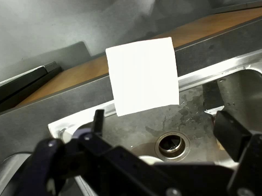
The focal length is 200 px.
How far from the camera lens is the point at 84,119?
0.47 m

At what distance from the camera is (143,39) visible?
1.21m

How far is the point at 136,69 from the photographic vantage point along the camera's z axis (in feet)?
1.41

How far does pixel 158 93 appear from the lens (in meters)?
0.44

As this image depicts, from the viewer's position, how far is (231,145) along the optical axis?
0.14 metres

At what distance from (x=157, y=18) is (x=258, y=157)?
1192 millimetres

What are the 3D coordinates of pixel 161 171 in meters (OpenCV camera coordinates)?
(0.012, 0.030, 0.081)

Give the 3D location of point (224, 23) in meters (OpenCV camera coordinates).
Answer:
(0.289, -0.231, 0.630)

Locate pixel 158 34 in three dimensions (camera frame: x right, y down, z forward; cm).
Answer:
(16.3, -38.4, 120.3)

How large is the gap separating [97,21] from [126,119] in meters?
0.77

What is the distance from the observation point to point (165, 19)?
1179 mm

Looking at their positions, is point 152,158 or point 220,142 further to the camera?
point 152,158

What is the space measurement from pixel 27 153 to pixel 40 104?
140mm

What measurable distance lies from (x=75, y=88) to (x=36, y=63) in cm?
92.3

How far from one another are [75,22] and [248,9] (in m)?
0.86

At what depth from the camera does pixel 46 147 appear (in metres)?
0.10

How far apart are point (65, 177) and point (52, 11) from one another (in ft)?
4.01

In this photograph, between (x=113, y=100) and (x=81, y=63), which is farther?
(x=81, y=63)

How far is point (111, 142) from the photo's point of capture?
0.64m

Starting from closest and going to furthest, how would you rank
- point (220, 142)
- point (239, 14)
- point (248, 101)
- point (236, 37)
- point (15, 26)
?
point (220, 142) → point (236, 37) → point (248, 101) → point (239, 14) → point (15, 26)

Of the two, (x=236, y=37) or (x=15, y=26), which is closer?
(x=236, y=37)

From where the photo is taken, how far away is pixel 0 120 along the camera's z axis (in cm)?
45.7

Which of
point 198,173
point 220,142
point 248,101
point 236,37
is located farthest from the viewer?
point 248,101
